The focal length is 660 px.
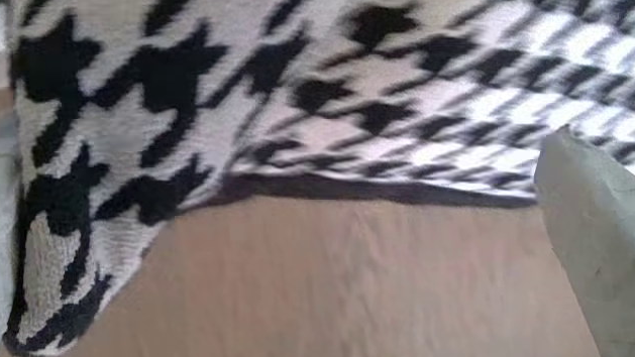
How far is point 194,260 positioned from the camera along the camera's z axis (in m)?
0.38

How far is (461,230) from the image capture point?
0.61 m

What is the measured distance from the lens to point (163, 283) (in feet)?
1.20

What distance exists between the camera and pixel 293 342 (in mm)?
468

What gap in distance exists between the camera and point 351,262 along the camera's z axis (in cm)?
49.8

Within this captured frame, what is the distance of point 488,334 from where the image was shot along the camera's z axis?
27.61 inches

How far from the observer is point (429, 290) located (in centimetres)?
59.8

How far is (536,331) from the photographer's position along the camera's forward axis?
79.0 centimetres

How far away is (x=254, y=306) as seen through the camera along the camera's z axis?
429mm
